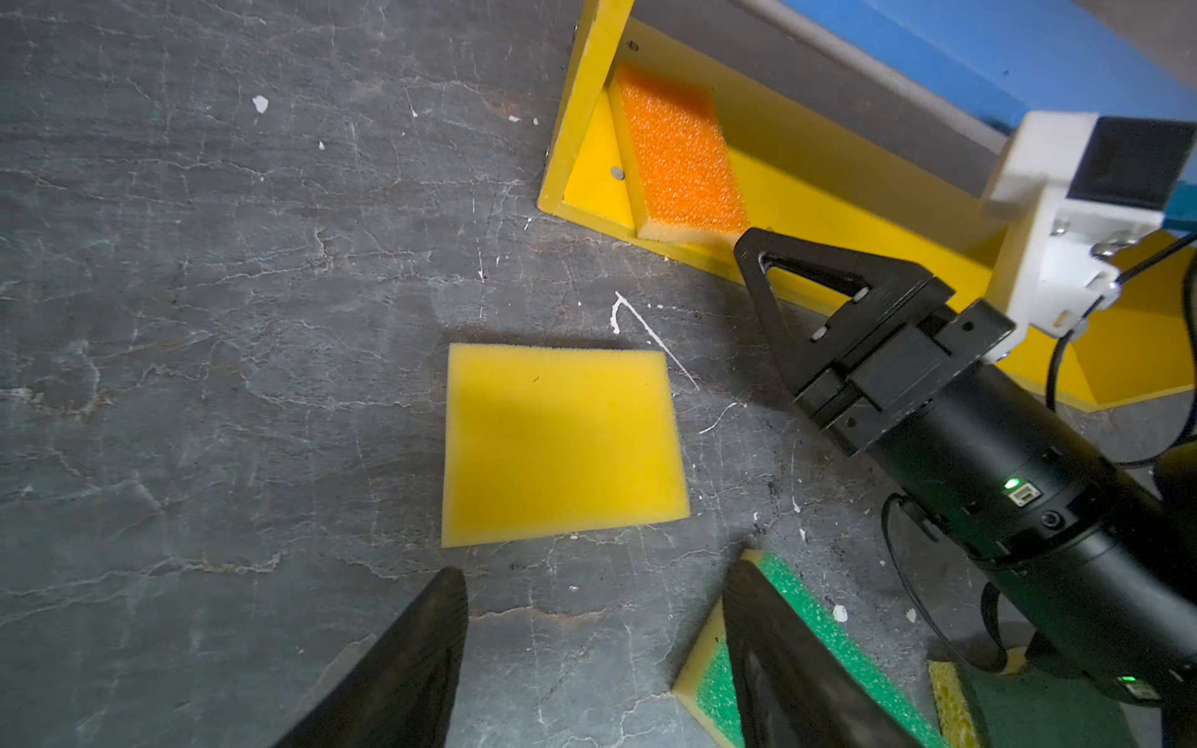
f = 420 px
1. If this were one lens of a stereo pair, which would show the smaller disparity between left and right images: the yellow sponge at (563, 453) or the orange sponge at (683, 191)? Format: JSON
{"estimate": "the orange sponge"}
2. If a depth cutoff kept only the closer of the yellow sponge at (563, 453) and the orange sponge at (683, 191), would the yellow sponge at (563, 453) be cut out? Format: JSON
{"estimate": "no"}
